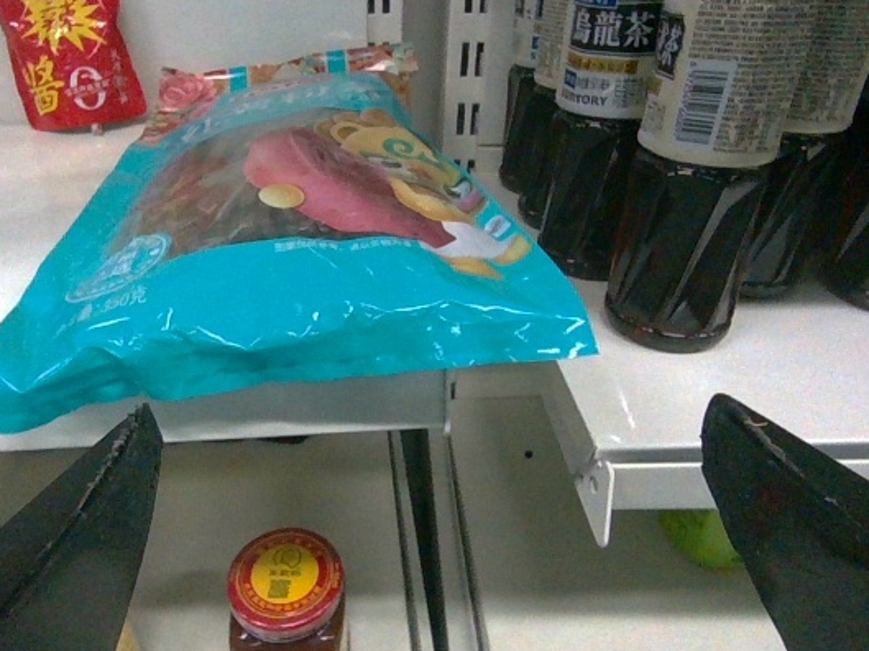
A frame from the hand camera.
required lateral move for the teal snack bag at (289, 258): left
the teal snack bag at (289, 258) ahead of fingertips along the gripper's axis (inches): 5.4
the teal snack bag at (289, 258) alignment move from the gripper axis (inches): 1.4 to the left; 1.7 down
